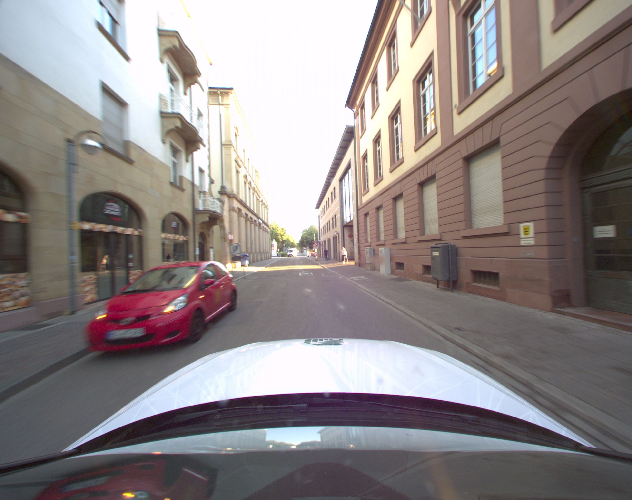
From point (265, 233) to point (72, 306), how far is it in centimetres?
4171

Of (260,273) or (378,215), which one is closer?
(378,215)

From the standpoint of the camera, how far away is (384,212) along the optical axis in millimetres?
13560

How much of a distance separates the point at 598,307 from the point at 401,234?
25.7ft

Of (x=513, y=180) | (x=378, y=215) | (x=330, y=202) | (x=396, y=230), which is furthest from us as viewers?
(x=330, y=202)

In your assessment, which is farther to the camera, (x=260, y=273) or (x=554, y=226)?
(x=260, y=273)

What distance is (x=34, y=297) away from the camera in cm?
571

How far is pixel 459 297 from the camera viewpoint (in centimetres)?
642

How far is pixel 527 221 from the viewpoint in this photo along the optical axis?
523cm

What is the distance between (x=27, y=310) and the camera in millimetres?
5476

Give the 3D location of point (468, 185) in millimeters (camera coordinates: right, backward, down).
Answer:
(4496, -7203, -1887)

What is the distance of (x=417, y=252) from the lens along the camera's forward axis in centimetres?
1008

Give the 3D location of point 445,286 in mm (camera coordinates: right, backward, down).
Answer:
(4256, -8052, 1277)

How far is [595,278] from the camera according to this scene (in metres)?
4.61

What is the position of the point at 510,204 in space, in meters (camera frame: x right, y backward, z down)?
(4.52, -5.61, -1.03)

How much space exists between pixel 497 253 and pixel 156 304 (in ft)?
24.9

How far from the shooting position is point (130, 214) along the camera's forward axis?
9.79 meters

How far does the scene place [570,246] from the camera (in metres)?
4.84

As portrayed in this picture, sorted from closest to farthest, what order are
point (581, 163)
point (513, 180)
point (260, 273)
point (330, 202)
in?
1. point (581, 163)
2. point (513, 180)
3. point (260, 273)
4. point (330, 202)

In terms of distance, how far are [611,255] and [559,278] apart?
0.84 metres

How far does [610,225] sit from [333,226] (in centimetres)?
2844

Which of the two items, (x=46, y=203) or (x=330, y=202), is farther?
(x=330, y=202)

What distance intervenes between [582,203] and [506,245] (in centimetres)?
149
